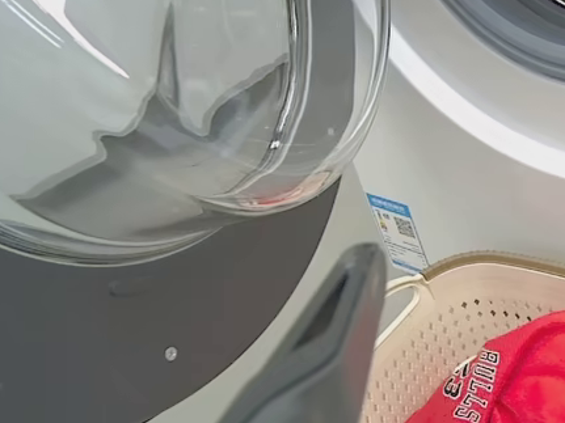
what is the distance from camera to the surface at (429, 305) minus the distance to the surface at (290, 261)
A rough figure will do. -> About 6 inches.
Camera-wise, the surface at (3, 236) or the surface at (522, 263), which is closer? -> Should be the surface at (3, 236).
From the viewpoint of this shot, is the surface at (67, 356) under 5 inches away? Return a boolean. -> false
